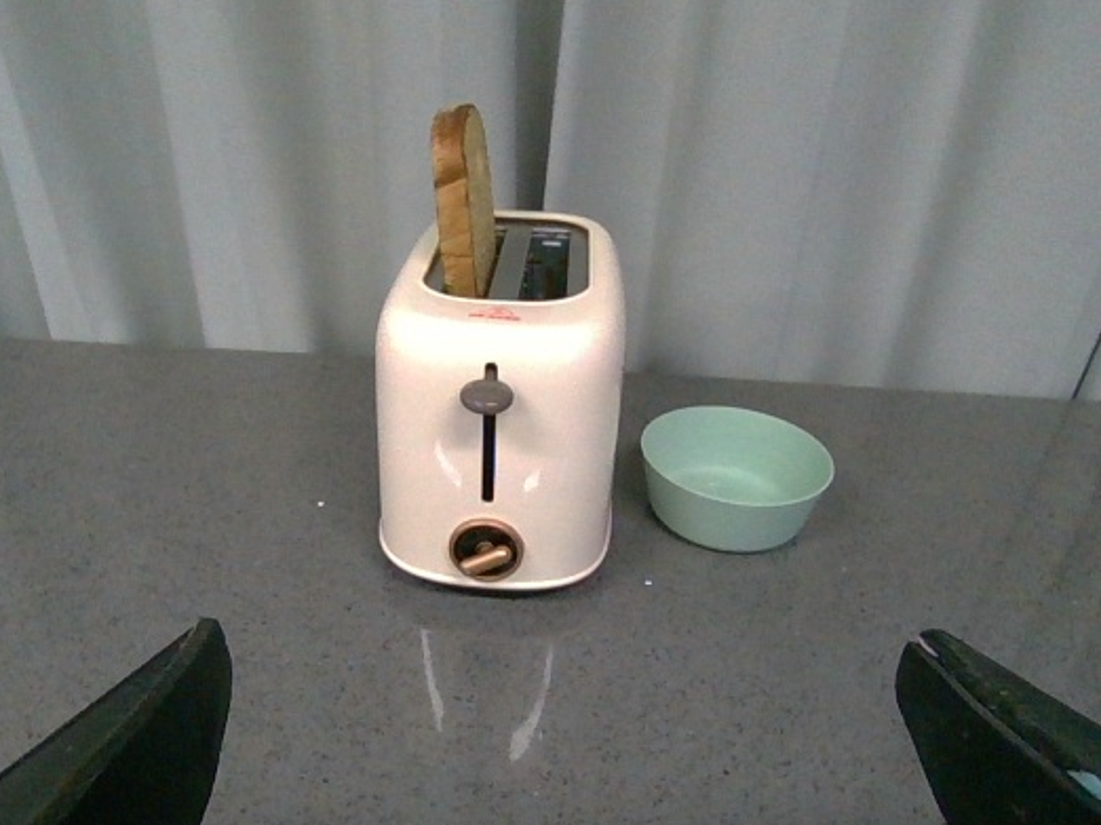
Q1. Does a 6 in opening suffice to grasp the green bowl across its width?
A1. yes

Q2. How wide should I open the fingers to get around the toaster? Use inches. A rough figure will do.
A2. 5

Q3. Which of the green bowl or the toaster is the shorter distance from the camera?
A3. toaster

